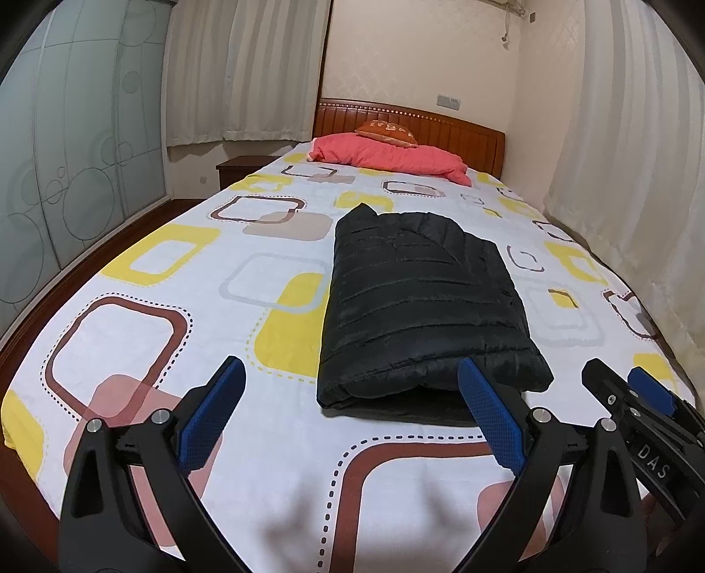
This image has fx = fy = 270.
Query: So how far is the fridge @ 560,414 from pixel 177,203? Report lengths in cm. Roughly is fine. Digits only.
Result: not in this picture
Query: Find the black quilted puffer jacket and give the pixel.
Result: 423,304
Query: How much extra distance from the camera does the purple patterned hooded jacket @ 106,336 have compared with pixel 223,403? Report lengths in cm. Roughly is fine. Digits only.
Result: purple patterned hooded jacket not visible
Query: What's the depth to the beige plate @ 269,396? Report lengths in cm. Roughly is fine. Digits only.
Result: can't see any beige plate
